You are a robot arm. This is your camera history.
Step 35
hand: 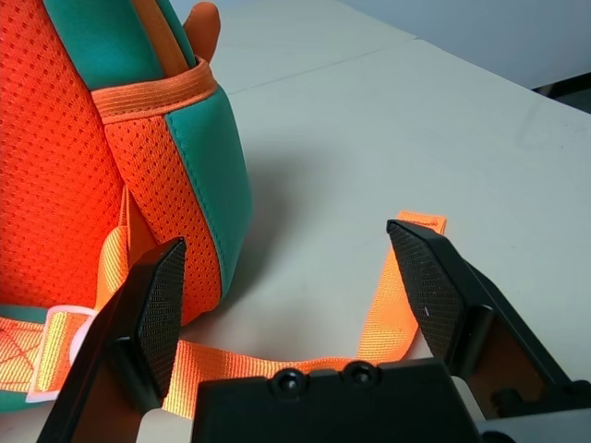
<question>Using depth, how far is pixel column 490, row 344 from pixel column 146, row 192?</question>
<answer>13.6 centimetres</answer>
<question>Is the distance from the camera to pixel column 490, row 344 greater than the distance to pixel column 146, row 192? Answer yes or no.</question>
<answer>no</answer>
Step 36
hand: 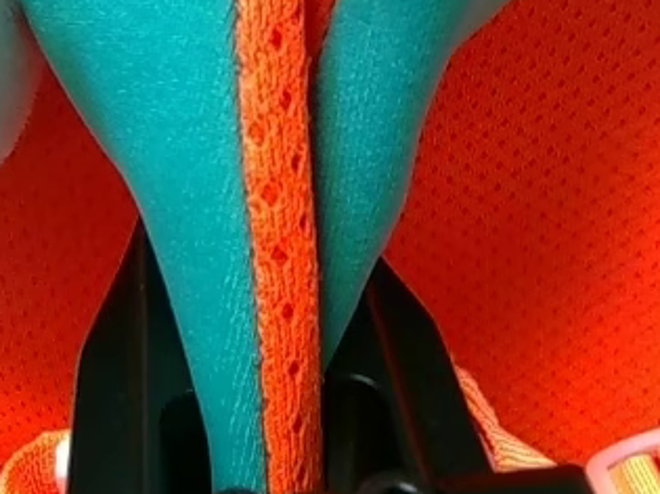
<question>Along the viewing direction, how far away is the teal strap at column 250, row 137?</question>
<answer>7.3 centimetres</answer>
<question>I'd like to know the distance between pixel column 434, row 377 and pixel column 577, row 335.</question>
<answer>7.2 centimetres</answer>
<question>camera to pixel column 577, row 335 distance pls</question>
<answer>15.4 centimetres</answer>
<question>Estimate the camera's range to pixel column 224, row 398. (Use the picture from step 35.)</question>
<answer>6.4 centimetres</answer>
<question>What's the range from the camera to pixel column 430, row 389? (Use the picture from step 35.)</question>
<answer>6.3 centimetres</answer>
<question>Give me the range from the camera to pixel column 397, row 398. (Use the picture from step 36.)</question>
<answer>8.5 centimetres</answer>
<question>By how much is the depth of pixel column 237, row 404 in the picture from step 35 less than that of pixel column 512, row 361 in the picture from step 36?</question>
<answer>9.1 centimetres</answer>
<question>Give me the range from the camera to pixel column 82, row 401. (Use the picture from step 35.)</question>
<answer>6.9 centimetres</answer>
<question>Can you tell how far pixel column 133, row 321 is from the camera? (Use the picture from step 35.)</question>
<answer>8.4 centimetres</answer>
